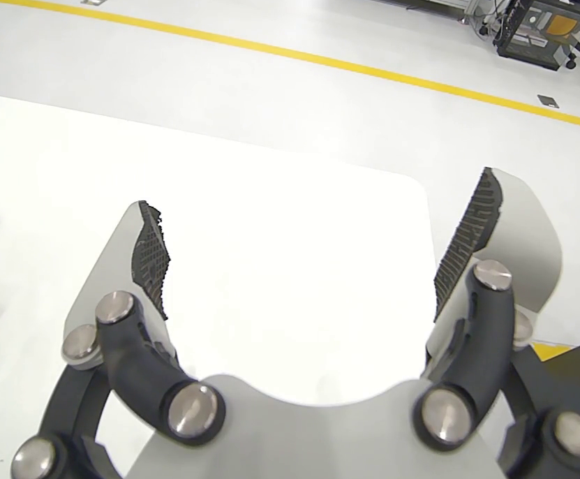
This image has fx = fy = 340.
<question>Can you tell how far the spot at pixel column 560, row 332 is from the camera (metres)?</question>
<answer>about 1.046 metres</answer>
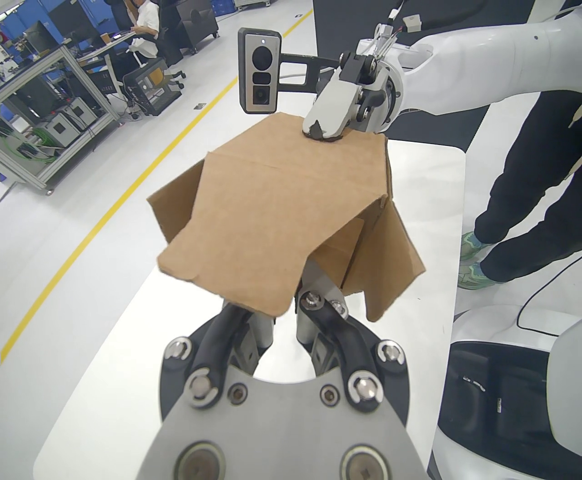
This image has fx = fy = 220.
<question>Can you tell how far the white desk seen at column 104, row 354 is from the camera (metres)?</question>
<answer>about 0.422 metres</answer>
